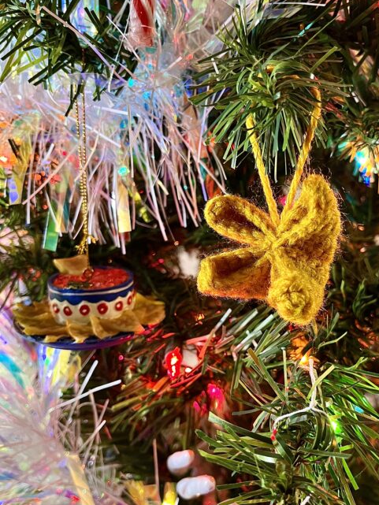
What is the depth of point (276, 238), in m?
0.246
